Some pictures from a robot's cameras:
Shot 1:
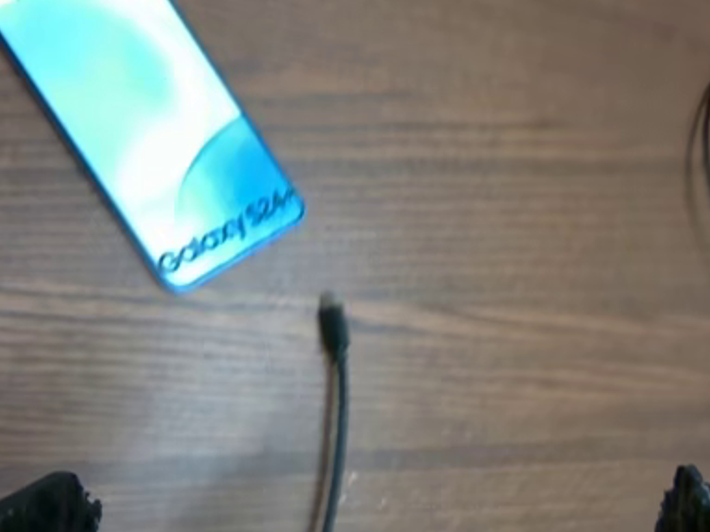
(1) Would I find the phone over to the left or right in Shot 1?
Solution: left
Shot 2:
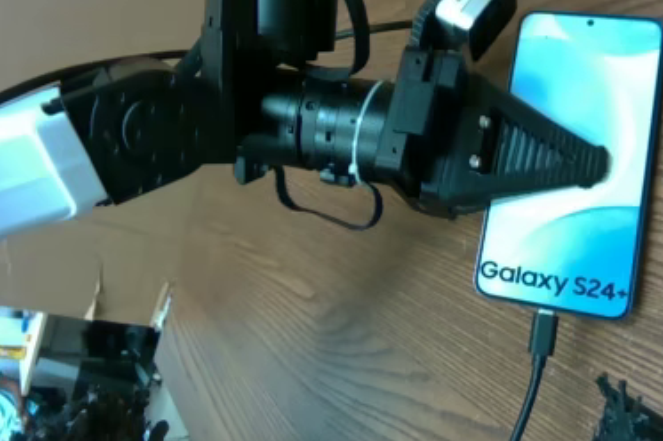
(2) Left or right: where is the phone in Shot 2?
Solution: right
